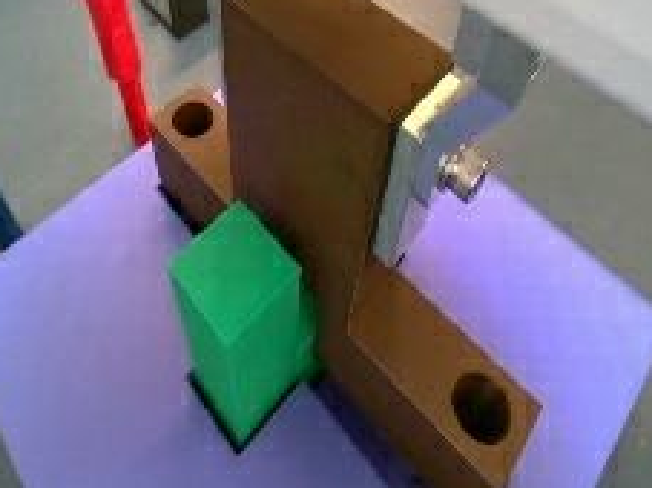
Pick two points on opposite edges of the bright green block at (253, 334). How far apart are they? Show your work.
Real span ≈ 6.6 cm
Endpoints: (194, 238), (289, 392)
Span in pixels = √((289 - 194)² + (392 - 238)²) = 181 px
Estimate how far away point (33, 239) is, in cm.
21.4
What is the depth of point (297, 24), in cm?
12.8
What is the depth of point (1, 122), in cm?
33.1
